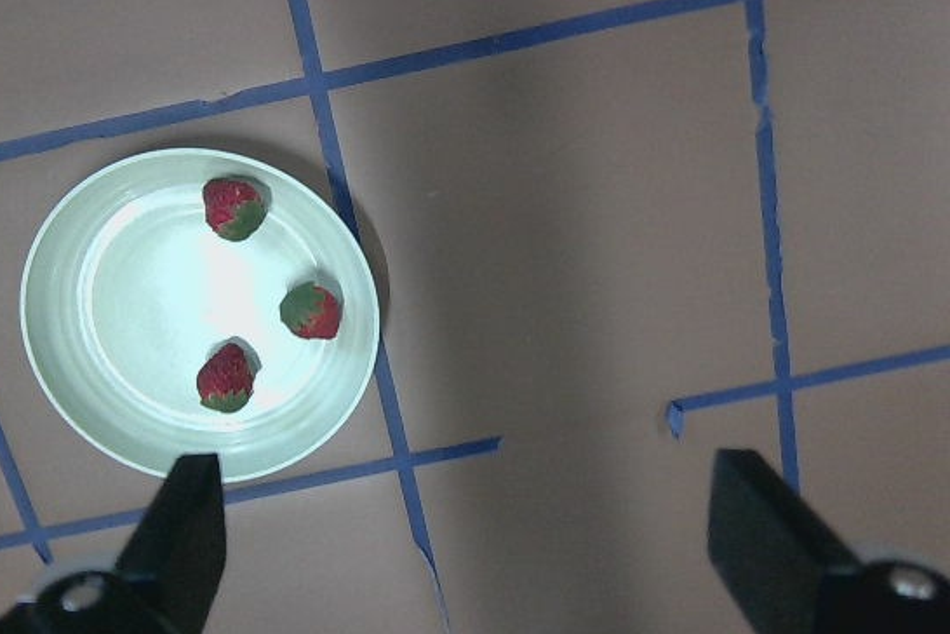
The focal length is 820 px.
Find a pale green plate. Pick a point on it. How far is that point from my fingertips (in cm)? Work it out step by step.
Where the fingertips would meet: pixel (465, 471), depth ≈ 15.9 cm
Pale green plate: pixel (136, 293), depth ≈ 46.0 cm
Forward = object depth − fingertip depth = 46.0 − 15.9 = 30.1 cm
Right of the fingertips ≈ -16.4 cm
Down from the fingertips ≈ -2.7 cm
Total distance = √(forward² + right² + down²) = √(30.1² + (-16.4)² + (-2.7)²) = 34.4 cm
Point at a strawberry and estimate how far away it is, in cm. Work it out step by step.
Pixel: (232, 202)
Edges: (207, 182), (255, 230)
Apparent size = √((255 − 207)² + (230 − 182)²) = 68 px
Real size ≈ 3.6 cm
Depth = focal length × real size / apparent size = 820 × 3.6 / 68 = 43.4 cm
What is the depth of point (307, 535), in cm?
51.7
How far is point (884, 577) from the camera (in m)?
0.10
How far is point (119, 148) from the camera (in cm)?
44.4
